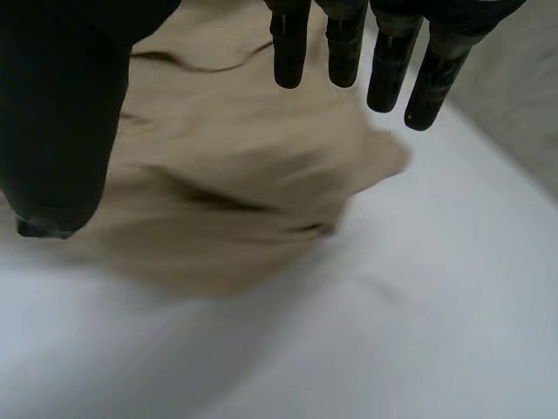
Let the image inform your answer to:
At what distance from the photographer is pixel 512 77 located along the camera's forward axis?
569 millimetres

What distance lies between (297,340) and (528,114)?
590mm

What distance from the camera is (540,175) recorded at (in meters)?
0.569

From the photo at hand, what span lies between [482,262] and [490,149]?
344 millimetres

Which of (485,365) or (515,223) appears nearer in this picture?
(485,365)

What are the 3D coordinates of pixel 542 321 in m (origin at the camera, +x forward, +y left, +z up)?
(0.342, -0.268, -0.115)

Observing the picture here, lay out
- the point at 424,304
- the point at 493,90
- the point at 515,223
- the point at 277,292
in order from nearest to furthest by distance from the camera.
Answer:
1. the point at 277,292
2. the point at 424,304
3. the point at 515,223
4. the point at 493,90

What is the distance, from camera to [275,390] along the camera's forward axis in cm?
17.8

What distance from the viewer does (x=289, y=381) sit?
0.184 m

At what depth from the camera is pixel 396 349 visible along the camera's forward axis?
0.231 m

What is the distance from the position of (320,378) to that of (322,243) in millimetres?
101

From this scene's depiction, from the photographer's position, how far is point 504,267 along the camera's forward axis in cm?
37.6

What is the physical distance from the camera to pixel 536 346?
31.0cm

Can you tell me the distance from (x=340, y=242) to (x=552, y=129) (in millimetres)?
501

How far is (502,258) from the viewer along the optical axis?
0.389 meters

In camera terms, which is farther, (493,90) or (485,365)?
(493,90)

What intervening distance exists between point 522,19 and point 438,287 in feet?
1.679

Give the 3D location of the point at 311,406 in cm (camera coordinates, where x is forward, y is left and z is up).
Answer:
(18.0, -1.9, -10.5)

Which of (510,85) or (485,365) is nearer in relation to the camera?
(485,365)

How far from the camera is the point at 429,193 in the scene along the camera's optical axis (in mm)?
405

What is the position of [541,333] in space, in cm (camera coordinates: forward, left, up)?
(32.8, -25.6, -12.2)

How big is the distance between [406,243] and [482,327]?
0.302 feet

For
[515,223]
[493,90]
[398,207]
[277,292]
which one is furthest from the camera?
[493,90]
